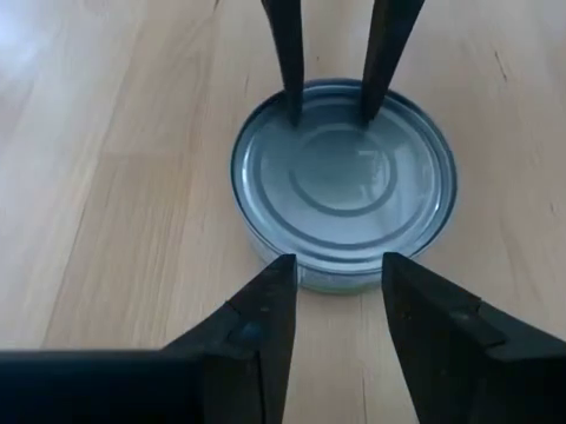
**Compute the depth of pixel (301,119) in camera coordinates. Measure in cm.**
16.1

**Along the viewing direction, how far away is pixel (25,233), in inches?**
7.1

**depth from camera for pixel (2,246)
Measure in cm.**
17.9

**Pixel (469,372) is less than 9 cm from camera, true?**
Yes

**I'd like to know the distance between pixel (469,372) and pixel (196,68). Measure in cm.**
20.9

